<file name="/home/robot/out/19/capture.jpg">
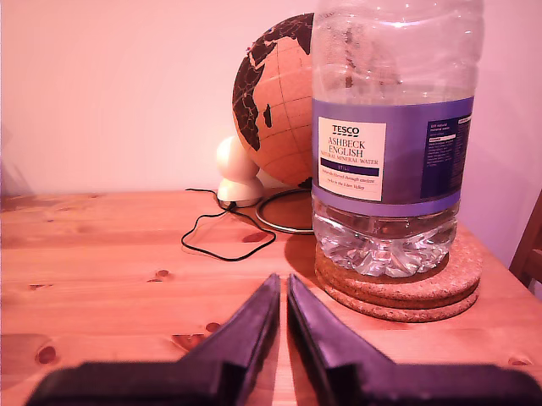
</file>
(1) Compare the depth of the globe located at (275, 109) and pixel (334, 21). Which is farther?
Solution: The globe located at (275, 109).
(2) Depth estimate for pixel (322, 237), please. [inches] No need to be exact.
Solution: 16 inches.
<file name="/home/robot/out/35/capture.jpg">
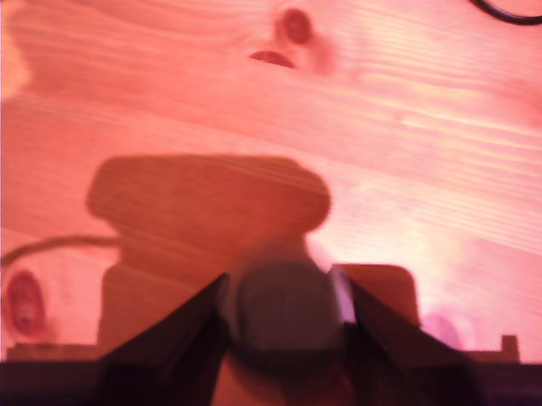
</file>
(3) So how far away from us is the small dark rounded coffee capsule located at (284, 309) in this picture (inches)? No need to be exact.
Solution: 4 inches.
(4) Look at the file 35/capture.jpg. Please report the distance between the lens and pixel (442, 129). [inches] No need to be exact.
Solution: 6 inches.
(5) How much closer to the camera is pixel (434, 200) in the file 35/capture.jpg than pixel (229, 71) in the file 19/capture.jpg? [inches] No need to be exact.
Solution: 21 inches.
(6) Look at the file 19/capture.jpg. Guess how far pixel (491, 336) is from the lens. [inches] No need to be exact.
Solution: 15 inches.
